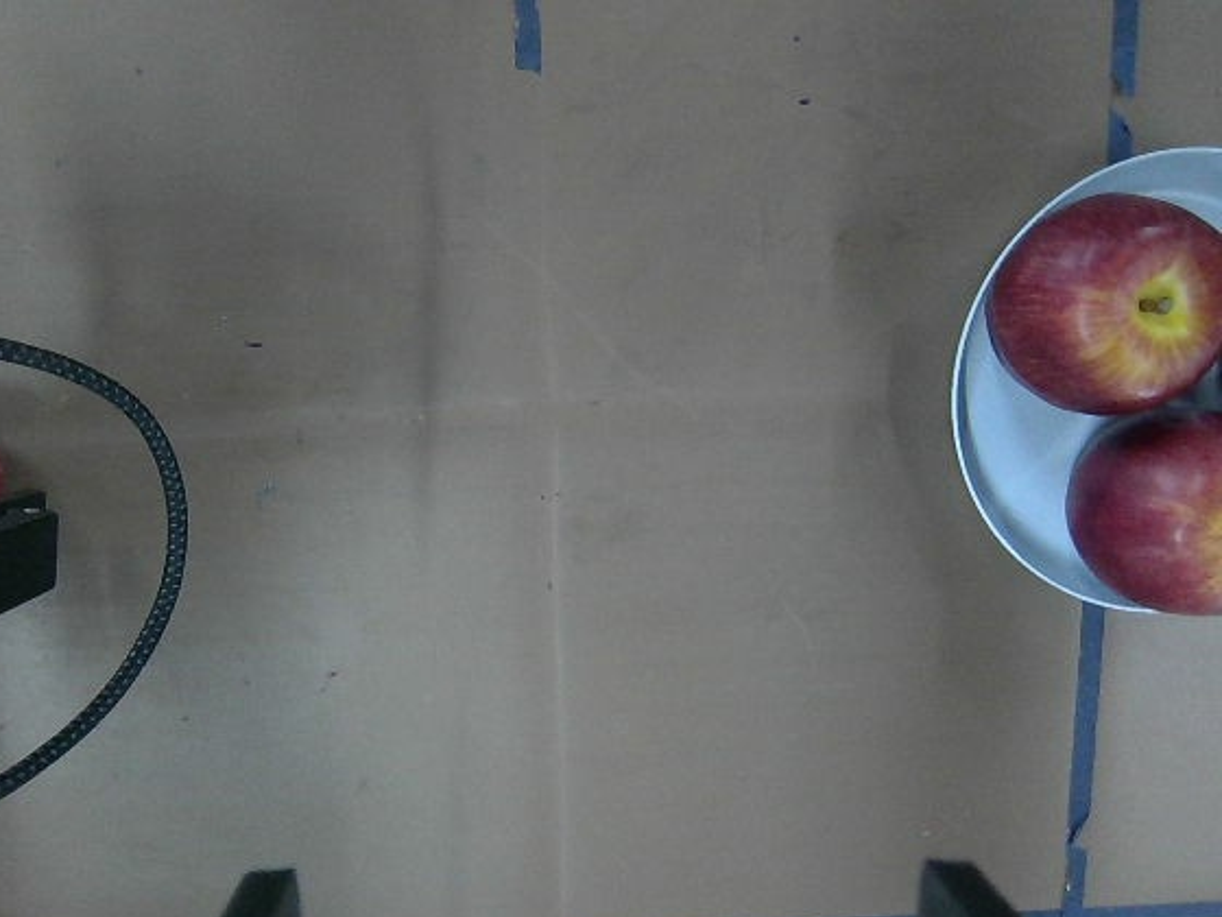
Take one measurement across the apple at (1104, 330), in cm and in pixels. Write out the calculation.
Actual span ~ 7.7 cm
Edges: (1104, 195), (1104, 413)
Span in pixels = 413 - 195 = 218 px
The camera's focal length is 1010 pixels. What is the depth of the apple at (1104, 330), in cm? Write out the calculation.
Distance = focal length * actual span / span in pixels = 1010 * 7.7 / 218 = 35.7 cm
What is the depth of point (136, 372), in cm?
41.4
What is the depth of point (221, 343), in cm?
41.2
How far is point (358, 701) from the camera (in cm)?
44.0
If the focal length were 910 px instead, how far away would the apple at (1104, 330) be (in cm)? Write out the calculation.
Distance = focal length * actual span / span in pixels = 910 * 7.7 / 218 = 32.1 cm
